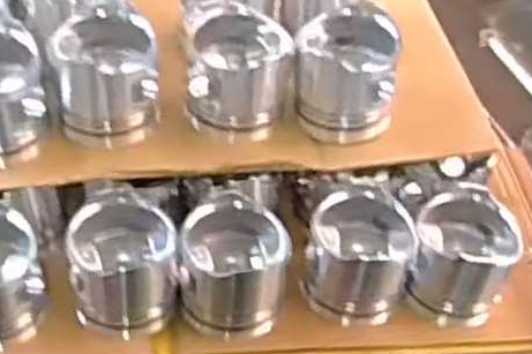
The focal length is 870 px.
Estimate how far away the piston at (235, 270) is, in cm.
74.6
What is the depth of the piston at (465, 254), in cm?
77.1
